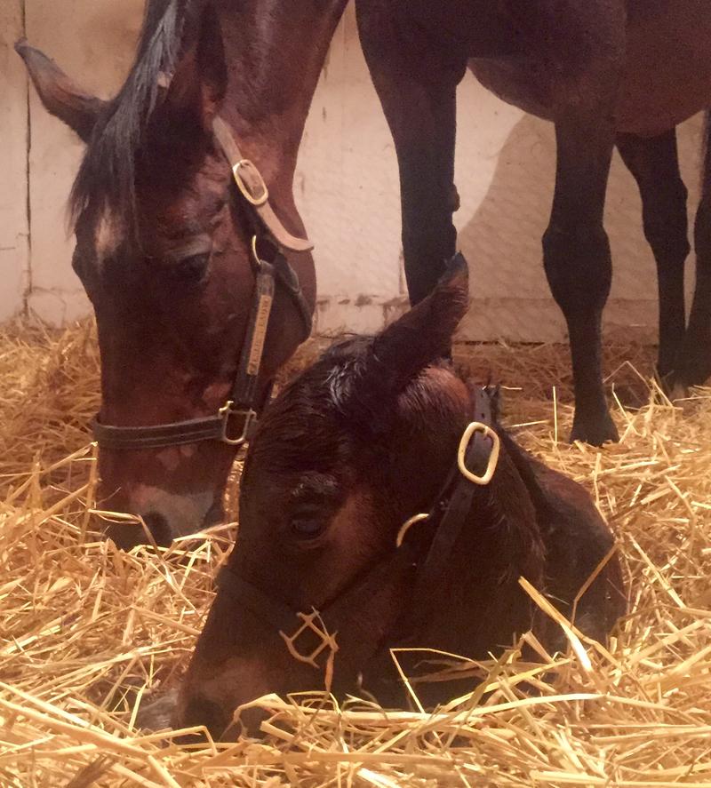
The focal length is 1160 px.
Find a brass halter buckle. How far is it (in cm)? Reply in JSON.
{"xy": [491, 456], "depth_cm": 99.3}
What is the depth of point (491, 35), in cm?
163.8
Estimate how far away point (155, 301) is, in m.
1.350
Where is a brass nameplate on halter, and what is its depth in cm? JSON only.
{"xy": [259, 333], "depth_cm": 140.8}
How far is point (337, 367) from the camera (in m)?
1.011
